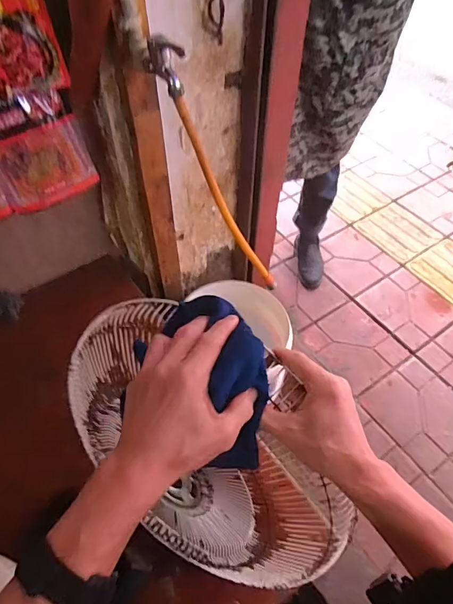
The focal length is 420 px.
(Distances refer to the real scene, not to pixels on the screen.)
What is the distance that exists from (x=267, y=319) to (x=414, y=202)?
1.18m

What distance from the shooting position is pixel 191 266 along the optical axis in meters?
1.13

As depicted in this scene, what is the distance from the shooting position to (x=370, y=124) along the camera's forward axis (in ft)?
7.06

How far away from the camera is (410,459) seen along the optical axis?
1.24 meters

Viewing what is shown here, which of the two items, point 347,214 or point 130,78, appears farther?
point 347,214

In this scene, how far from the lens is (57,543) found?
304 millimetres

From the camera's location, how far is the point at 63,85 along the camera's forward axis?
643 millimetres

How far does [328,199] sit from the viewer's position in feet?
4.79

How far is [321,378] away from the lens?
395mm

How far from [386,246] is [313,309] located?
44.0 cm

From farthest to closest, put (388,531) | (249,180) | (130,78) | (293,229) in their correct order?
(293,229) > (249,180) > (130,78) > (388,531)

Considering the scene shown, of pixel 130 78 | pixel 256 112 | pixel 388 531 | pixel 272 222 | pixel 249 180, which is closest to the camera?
pixel 388 531

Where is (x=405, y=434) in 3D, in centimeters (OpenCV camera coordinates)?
(55.1, 40.5, 128.4)

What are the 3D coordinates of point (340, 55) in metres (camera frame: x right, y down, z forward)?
(0.242, -0.526, 0.894)

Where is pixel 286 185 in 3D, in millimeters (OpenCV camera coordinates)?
(264, -515, 1849)

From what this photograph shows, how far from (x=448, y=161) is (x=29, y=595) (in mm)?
2287

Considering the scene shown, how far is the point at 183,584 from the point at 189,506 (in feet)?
0.69

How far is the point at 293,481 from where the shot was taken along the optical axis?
1.437 feet

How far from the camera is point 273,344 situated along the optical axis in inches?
44.21

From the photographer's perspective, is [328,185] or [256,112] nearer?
[256,112]

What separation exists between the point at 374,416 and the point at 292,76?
99.9 cm

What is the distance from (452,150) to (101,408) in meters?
2.17

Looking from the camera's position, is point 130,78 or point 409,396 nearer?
point 130,78
